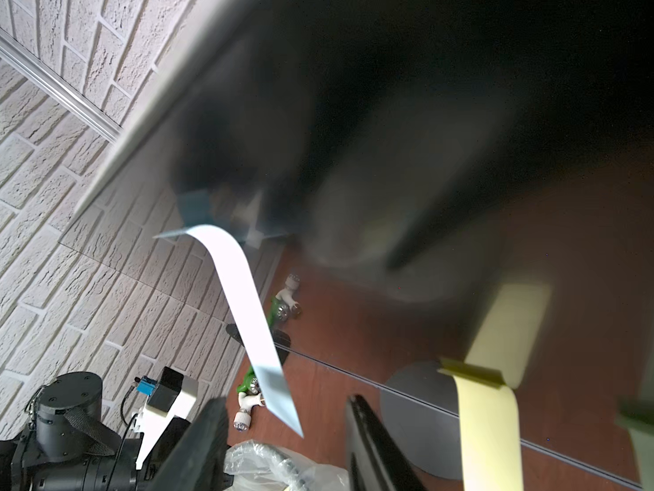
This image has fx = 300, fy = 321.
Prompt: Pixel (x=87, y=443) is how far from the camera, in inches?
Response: It's 11.3 in away.

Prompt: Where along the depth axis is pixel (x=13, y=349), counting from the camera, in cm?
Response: The camera is 51.9 cm from pixel (x=13, y=349).

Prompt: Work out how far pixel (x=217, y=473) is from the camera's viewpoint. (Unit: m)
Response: I'd say 0.073 m.

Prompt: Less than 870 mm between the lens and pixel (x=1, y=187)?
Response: Yep.

